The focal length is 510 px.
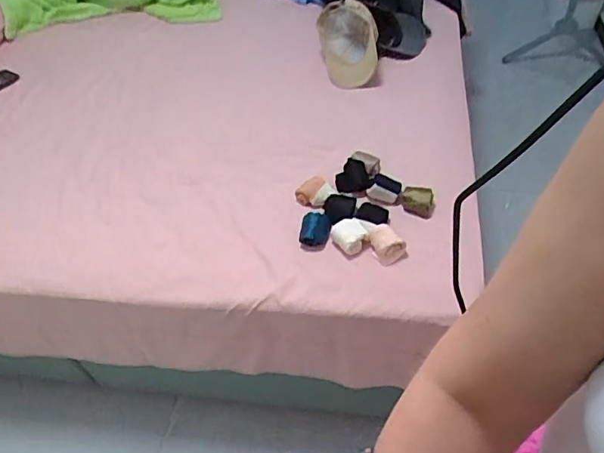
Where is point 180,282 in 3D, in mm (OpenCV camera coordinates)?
(-255, 118, 1083)

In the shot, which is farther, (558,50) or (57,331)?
(558,50)

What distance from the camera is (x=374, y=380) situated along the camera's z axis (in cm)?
111.9

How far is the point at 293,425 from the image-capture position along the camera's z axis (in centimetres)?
135.9

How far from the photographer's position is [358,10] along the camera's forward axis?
1.316 m

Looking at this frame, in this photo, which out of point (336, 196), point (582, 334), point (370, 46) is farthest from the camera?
point (370, 46)

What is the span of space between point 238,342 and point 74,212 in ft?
1.540

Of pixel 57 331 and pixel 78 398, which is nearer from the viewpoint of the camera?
pixel 57 331

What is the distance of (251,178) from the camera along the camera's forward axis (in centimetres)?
117.5

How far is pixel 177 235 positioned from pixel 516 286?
91.3cm

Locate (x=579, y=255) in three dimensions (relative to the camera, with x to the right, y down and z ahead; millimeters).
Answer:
(149, 16, 271)

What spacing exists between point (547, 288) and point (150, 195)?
1019mm

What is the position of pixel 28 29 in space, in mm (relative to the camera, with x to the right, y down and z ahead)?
(-1074, -776, 2065)

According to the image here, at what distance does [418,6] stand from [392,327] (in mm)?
920

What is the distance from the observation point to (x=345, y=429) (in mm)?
1375

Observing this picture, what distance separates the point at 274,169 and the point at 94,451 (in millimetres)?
852

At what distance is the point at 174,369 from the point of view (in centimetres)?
125.3

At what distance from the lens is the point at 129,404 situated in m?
1.472

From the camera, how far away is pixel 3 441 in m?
1.421

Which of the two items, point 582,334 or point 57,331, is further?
point 57,331

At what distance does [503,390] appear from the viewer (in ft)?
1.135

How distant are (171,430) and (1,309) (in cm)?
51.4

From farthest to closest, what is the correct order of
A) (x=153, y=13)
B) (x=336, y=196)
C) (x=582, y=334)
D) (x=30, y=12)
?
(x=30, y=12) → (x=153, y=13) → (x=336, y=196) → (x=582, y=334)
